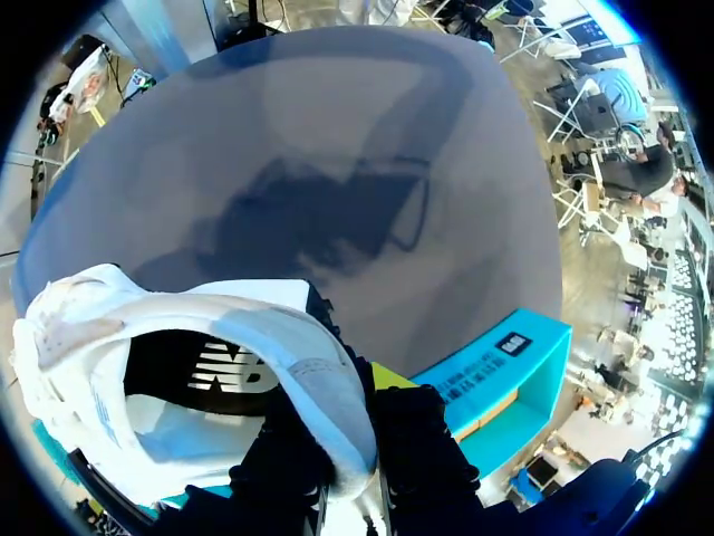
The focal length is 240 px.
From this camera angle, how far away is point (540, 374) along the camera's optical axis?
0.381m

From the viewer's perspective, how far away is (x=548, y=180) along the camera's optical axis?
40.6 centimetres

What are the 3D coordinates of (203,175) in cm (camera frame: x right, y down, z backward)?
(-20.0, -12.9, -24.6)

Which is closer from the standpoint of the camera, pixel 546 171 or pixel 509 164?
pixel 509 164

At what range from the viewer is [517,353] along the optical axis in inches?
12.15

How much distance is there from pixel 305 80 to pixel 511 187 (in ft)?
1.368

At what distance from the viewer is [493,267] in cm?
38.0

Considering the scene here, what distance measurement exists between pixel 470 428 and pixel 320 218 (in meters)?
0.571

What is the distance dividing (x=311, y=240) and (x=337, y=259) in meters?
0.042

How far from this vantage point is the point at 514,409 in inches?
17.45

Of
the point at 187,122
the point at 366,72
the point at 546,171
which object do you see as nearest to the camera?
the point at 187,122

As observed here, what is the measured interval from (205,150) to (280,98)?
0.413ft

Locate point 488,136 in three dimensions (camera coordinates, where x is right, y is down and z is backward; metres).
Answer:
(0.256, -0.262, -0.344)

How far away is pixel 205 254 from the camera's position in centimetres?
26.3

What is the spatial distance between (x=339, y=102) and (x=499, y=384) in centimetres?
47.1

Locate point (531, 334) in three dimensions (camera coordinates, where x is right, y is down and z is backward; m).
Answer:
(0.319, 0.110, -0.328)

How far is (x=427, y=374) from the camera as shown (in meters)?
0.360

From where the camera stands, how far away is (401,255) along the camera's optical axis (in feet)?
1.082

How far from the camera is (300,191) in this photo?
0.284m

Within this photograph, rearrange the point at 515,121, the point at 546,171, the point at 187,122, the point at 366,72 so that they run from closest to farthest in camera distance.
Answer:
the point at 187,122 → the point at 366,72 → the point at 515,121 → the point at 546,171

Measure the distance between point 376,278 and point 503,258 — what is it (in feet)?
0.861

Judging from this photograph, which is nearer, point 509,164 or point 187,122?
point 187,122

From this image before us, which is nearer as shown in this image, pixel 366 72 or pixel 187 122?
pixel 187 122
